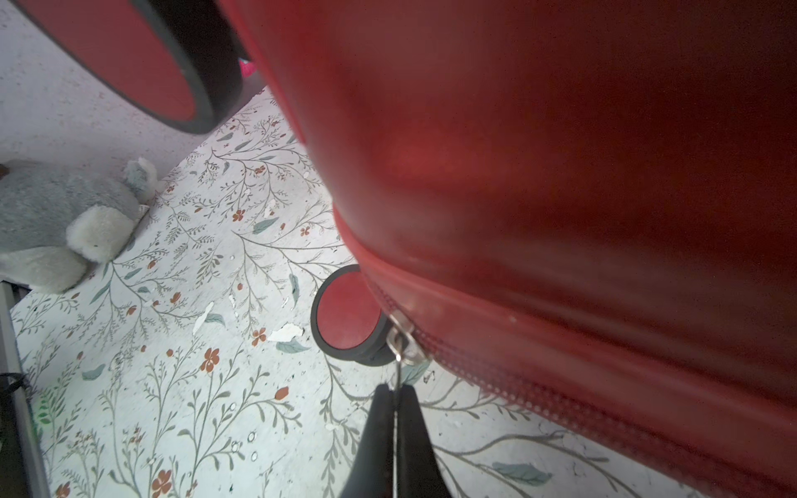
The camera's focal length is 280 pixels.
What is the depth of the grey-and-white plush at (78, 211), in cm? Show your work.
Real size: about 13.2 cm
Edge pixels: (78, 169), (78, 281)
Apparent size = 281 - 169 = 112 px
Depth = focal length * real size / apparent size = 280 * 13.2 / 112 = 33.0 cm
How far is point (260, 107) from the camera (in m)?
0.503
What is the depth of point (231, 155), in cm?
43.4
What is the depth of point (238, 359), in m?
0.233
